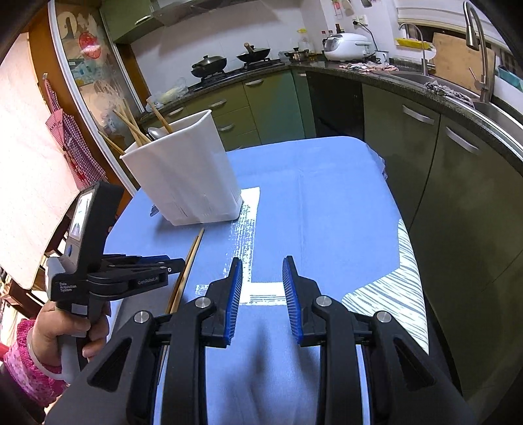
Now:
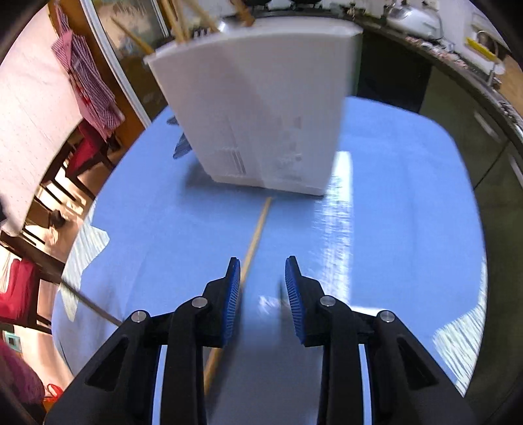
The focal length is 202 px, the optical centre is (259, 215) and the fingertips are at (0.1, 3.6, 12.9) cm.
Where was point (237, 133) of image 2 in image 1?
[172, 191]
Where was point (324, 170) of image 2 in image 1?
[226, 203]
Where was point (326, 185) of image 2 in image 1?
[238, 212]
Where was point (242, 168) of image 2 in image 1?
[183, 213]
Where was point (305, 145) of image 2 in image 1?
[205, 190]
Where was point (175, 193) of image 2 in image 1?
[151, 237]
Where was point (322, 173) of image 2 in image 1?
[225, 205]
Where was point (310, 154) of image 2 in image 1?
[210, 194]
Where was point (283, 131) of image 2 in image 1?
[195, 187]
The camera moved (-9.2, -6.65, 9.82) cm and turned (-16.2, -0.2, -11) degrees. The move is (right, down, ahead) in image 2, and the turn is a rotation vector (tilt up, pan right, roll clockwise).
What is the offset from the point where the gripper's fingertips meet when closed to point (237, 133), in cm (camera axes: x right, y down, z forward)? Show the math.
Same point in image 1: (172, 191)
Lens distortion: too large to triangulate
Depth by eye ≈ 15.0 cm
Right of the camera ≈ -1.8 cm
Down from the camera ≈ -6.5 cm
From the fingertips = (right, down, depth) − fingertips = (-1.8, -6.5, 15.0) − (0.1, 3.6, 12.9) = (-1.9, -10.1, 2.1) cm
Between the fingers? no
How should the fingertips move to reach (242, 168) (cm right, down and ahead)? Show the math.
Same point in image 1: (183, 213)
Lens distortion: too large to triangulate
Depth by eye ≈ 19.3 cm
Right of the camera = (x − centre x) × depth / focal length = (242 − 259) × 19.3 / 202 = -1.6 cm
Down from the camera = (y − centre y) × depth / focal length = (168 − 215) × 19.3 / 202 = -4.5 cm
From the fingertips = (right, down, depth) − fingertips = (-1.6, -4.5, 19.3) − (0.1, 3.6, 12.9) = (-1.7, -8.1, 6.4) cm
Between the fingers? no
